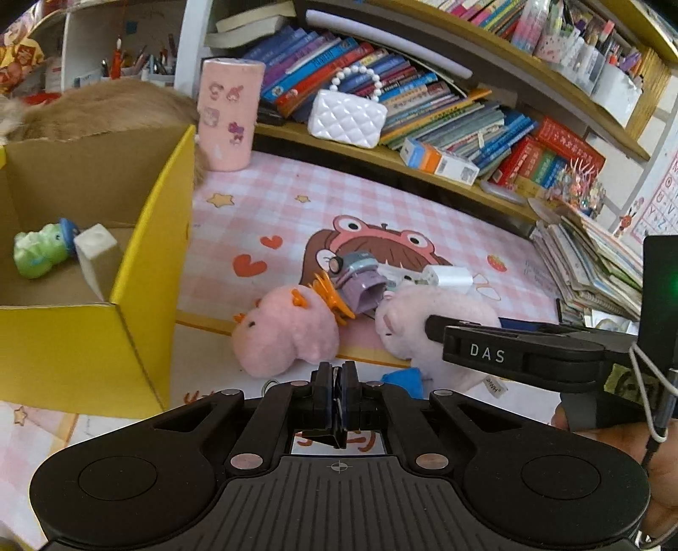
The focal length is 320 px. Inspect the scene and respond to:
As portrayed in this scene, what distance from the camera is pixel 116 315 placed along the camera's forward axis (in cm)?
9.6

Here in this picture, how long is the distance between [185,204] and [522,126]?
1.979 ft

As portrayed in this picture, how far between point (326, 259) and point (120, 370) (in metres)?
0.238

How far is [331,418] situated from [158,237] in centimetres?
13.5

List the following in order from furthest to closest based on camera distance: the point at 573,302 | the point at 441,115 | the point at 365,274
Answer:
the point at 441,115 → the point at 573,302 → the point at 365,274

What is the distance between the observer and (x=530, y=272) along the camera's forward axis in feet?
1.498

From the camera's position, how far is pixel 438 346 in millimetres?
216

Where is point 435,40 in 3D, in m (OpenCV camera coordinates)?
(0.175, -0.466, 0.429)

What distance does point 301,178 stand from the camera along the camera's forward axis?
448 millimetres

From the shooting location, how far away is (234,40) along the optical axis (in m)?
0.380

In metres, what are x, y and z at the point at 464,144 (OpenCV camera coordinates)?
(0.235, -0.284, 0.527)

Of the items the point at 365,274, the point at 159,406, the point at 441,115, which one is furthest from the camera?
the point at 441,115

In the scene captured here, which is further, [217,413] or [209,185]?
[209,185]

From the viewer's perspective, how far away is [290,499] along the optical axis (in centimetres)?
4.8

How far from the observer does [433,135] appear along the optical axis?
1.706 feet

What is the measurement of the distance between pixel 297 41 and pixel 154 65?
1.243ft

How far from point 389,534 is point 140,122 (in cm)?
44.8

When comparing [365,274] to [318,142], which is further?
[318,142]

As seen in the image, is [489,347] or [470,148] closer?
[489,347]

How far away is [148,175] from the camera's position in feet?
0.813

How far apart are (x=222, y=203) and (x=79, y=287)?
0.196 m

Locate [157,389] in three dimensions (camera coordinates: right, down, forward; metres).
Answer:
(-0.100, 0.053, 0.146)

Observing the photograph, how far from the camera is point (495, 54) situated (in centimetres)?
41.0
